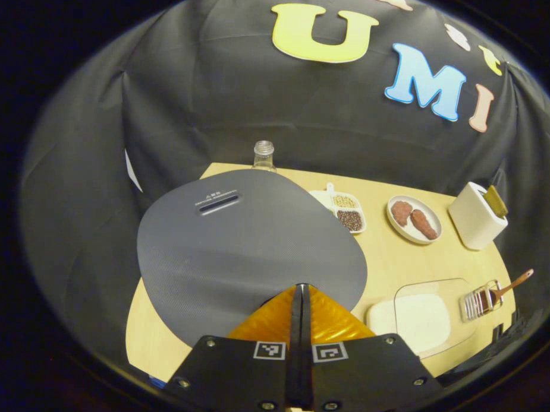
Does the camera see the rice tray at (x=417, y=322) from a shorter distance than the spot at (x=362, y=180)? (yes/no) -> yes
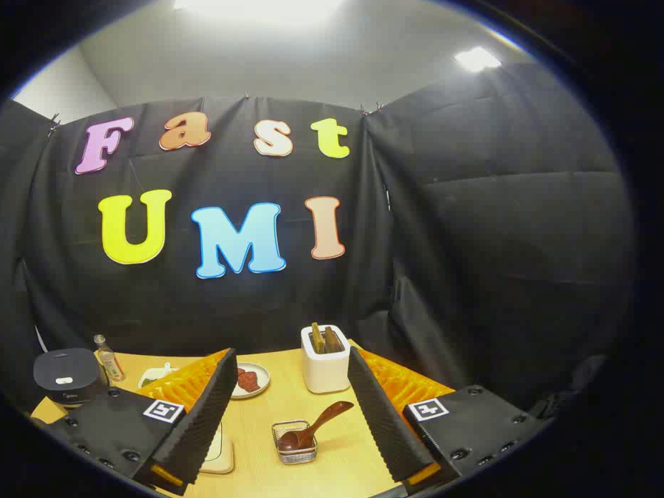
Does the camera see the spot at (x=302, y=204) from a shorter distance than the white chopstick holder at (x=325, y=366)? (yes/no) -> no
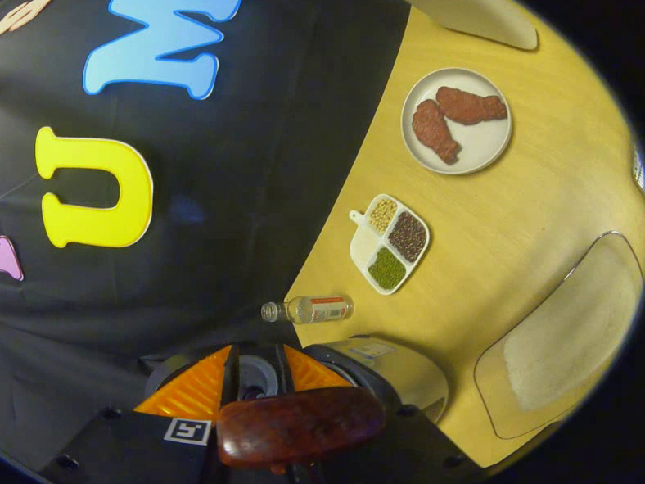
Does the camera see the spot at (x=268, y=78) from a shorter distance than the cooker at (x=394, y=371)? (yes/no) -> no
